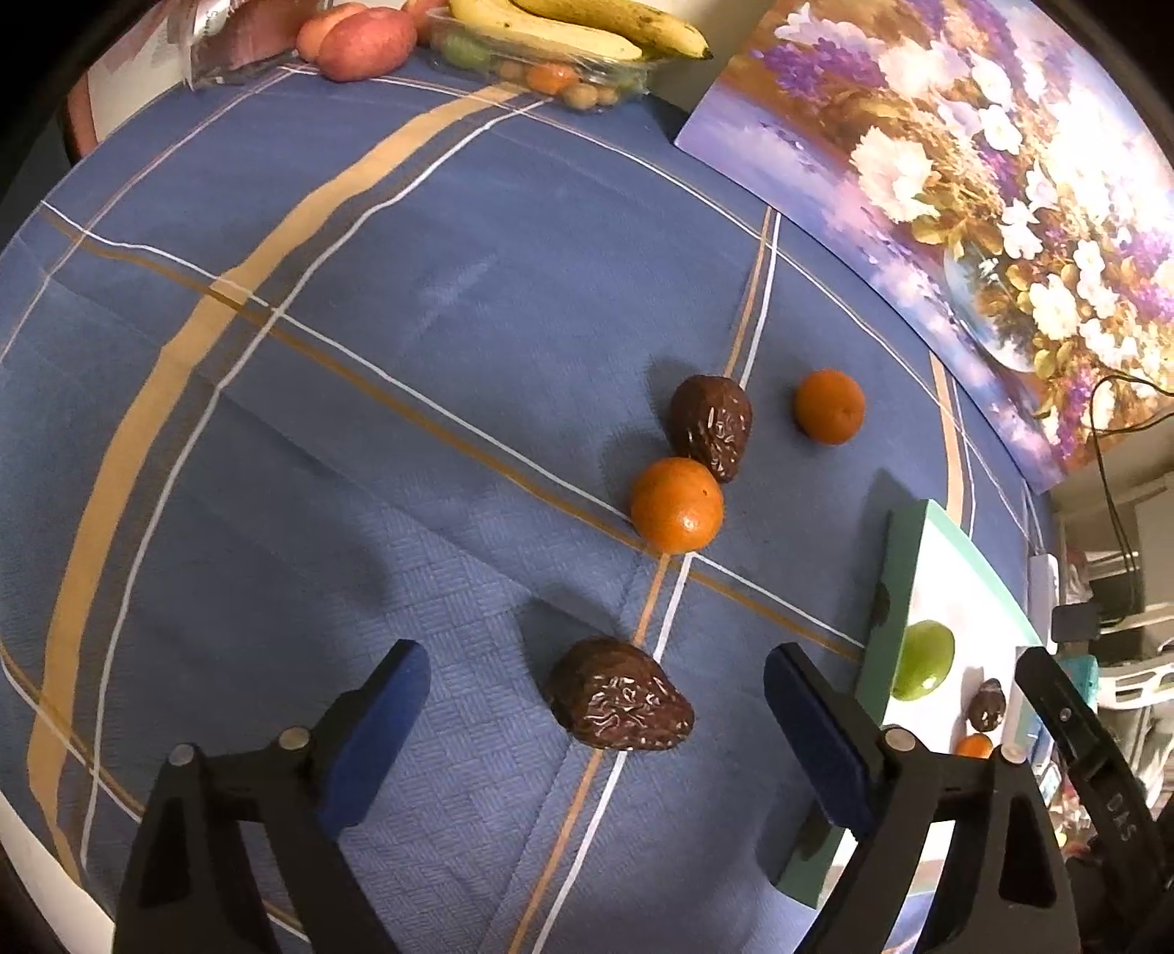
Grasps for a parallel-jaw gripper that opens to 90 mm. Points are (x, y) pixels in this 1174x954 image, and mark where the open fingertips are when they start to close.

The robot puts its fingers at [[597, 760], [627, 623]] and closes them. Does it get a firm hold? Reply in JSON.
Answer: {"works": true}

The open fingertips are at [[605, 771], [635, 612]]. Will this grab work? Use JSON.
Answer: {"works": true}

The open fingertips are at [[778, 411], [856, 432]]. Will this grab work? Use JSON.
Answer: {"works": true}

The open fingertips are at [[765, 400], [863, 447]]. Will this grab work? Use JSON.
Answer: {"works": true}

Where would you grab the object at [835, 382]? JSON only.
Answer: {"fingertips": [[790, 363], [845, 465]]}

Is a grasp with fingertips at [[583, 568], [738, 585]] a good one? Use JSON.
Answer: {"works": false, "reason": "slips"}

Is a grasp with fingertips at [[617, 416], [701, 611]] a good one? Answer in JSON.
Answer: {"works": true}

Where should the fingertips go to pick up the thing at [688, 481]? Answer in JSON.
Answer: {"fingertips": [[634, 443], [697, 578]]}

